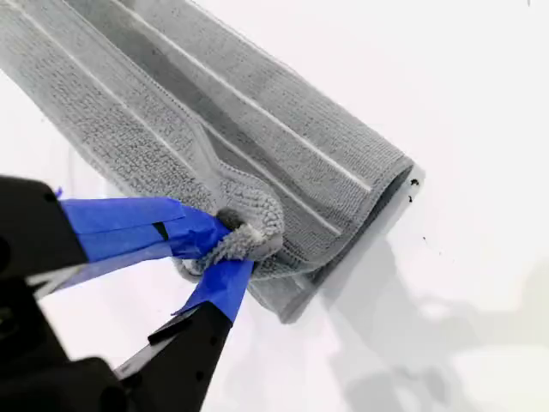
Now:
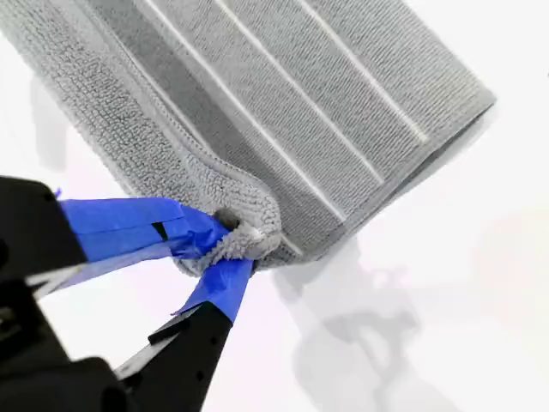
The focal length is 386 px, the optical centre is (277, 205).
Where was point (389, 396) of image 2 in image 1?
out of view
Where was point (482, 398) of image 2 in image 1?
out of view
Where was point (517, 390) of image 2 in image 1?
out of view
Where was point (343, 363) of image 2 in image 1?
out of view
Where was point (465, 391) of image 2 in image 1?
out of view
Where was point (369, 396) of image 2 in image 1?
out of view
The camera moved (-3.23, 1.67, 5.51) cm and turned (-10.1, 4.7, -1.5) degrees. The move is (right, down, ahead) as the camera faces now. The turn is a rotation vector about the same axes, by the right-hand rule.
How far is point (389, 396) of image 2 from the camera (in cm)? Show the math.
In image 1: out of view, so can't triangulate
Depth by eye ≈ 18.3 cm
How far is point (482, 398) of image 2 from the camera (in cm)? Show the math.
In image 1: out of view, so can't triangulate
Depth by eye ≈ 16.3 cm
